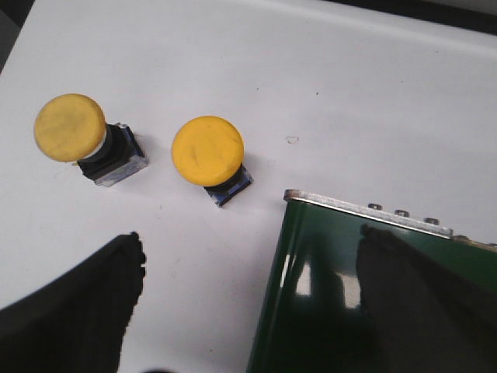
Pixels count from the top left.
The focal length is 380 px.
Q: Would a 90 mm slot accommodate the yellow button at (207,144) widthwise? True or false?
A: true
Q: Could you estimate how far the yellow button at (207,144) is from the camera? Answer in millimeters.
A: 193 mm
